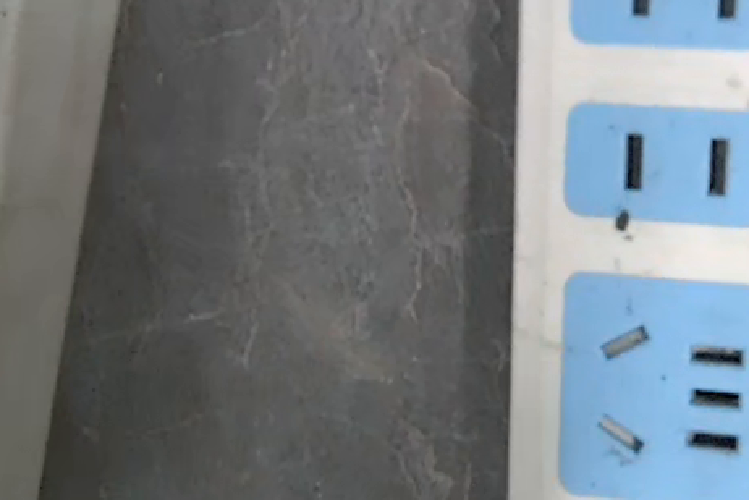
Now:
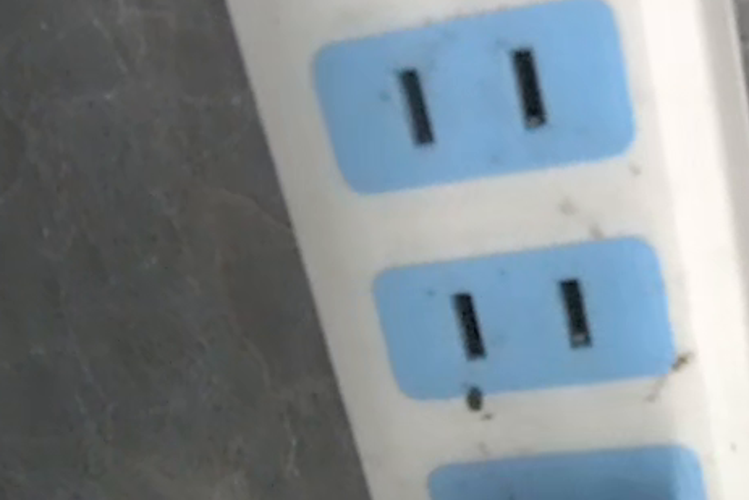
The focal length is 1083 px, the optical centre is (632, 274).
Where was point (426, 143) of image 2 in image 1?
[640, 13]
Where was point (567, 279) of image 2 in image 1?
[718, 137]
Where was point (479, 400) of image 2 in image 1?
[626, 223]
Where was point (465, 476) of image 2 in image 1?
[597, 284]
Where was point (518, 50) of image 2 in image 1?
out of view
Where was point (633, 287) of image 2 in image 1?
out of view
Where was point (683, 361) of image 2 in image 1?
out of view
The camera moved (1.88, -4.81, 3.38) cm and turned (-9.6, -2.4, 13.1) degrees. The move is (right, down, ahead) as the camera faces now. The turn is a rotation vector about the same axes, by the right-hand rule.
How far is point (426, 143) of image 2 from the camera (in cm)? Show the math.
Same point in image 1: (640, 13)
Lens distortion: small, but non-square pixels can throw off triangulation
Estimated depth ≈ 11.6 cm
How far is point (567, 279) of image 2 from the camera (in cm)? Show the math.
Same point in image 1: (718, 137)
Lens distortion: small, but non-square pixels can throw off triangulation
Estimated depth ≈ 11.9 cm
